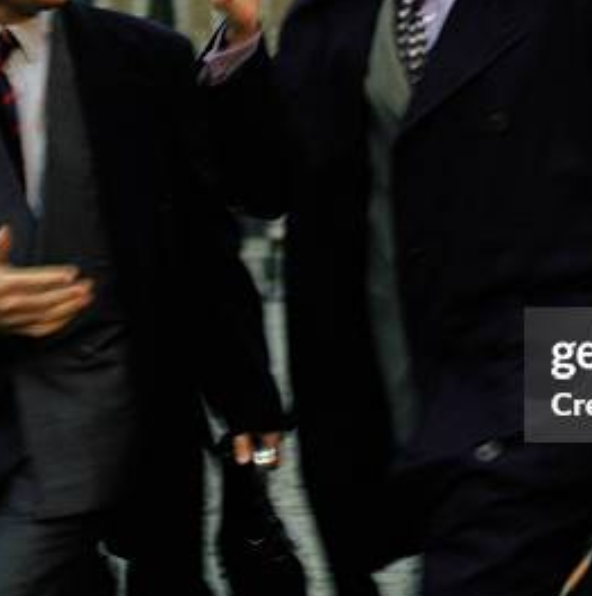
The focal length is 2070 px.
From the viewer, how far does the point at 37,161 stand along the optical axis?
11.0 feet

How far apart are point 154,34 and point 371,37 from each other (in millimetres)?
431

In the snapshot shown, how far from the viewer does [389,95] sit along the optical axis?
3193 mm

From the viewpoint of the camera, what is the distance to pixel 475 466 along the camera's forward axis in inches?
117

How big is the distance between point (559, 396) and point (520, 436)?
0.28 ft

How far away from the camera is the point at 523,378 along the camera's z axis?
3.00 meters

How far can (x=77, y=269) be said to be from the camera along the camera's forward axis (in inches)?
130

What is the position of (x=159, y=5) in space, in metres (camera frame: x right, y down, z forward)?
(-2.67, -5.70, 40.35)

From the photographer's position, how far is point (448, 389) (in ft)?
10.0

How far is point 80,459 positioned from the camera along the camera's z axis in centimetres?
328

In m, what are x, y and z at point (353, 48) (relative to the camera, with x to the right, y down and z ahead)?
(0.09, -0.40, 3.27)

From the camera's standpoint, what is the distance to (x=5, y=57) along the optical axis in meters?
3.41

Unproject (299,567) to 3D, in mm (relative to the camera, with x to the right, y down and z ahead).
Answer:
(7, 449, 3504)

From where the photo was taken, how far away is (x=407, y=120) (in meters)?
3.10
